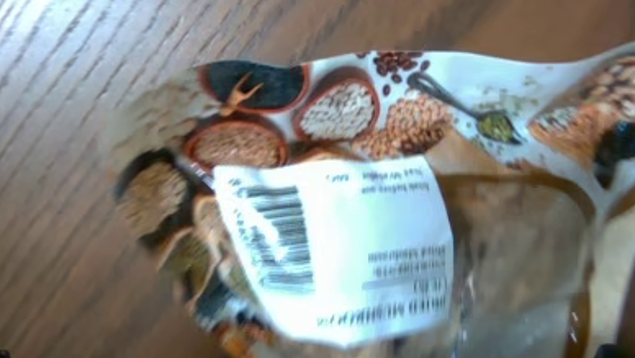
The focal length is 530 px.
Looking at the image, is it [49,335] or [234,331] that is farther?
[49,335]

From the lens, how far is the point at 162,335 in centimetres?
16.1

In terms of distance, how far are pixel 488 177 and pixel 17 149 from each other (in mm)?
129

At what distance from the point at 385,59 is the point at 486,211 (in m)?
0.04

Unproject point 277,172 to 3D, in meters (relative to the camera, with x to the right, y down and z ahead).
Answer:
(-0.009, -0.001, 0.113)

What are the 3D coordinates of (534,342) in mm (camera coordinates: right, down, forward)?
(65, 50, 166)

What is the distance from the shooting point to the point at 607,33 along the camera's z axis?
0.519 ft

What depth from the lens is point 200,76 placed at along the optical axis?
0.10 meters

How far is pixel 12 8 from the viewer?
0.14m

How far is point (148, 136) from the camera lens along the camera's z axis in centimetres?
9.8

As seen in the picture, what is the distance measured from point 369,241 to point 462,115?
4.2 cm

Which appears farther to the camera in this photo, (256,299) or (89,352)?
(89,352)

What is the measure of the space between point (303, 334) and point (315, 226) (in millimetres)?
23

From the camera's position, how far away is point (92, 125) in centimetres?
14.9

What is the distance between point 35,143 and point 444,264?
118 millimetres

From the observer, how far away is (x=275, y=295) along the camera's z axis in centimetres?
11.0

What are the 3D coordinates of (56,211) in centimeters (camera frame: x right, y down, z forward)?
(-7.8, 1.0, 15.2)

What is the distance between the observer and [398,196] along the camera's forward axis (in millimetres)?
116

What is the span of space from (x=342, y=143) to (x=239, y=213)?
1.17 inches

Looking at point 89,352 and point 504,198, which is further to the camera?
point 89,352

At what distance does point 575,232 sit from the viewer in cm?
14.2
